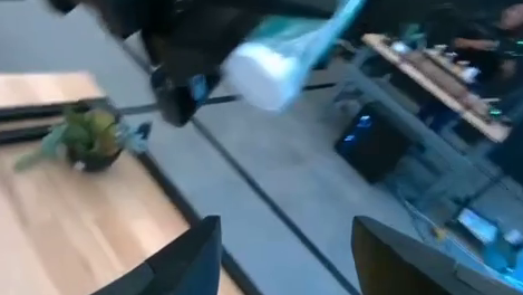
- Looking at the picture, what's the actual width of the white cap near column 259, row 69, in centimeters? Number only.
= 2.0
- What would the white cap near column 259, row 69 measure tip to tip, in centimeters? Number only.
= 3.0
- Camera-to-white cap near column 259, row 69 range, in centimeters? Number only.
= 12.9
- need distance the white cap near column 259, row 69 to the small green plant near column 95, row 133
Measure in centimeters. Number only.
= 51.7
